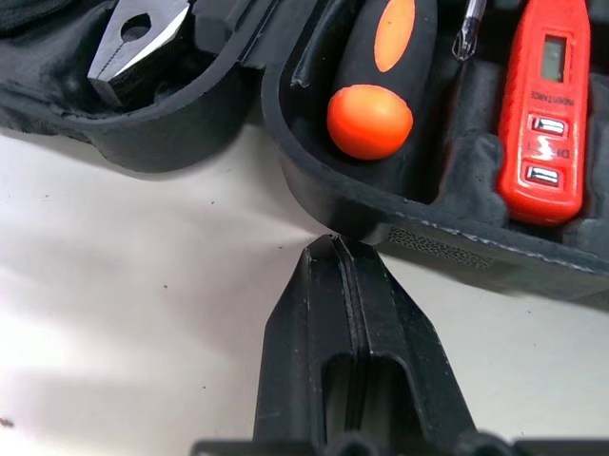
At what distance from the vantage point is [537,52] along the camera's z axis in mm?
92

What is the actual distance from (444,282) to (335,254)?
3.2 cm

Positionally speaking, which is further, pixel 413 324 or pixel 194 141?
pixel 194 141

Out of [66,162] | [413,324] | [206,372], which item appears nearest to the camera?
[413,324]

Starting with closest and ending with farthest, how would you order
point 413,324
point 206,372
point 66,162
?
point 413,324 < point 206,372 < point 66,162

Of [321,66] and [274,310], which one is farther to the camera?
[321,66]

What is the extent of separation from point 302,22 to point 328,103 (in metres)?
0.021

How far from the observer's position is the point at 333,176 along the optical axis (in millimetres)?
72

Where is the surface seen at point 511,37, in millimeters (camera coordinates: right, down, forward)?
(58, -53, 104)

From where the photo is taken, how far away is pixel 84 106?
0.093m

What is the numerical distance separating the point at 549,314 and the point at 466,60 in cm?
7.0

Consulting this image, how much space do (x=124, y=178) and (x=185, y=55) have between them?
3.9cm

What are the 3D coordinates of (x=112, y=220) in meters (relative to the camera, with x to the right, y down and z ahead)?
(-0.053, -0.002, 0.104)

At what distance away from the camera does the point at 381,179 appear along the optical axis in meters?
0.096

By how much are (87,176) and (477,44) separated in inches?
4.64

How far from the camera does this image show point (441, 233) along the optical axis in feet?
0.228

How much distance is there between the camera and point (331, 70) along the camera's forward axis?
0.327ft

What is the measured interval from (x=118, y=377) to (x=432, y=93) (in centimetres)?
11.1

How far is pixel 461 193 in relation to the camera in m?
0.077

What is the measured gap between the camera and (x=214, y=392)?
8.8cm

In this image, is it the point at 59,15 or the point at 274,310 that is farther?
the point at 59,15

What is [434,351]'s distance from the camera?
2.46 inches

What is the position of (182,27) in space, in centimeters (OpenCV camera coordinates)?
(-3.2, -5.2, 9.7)
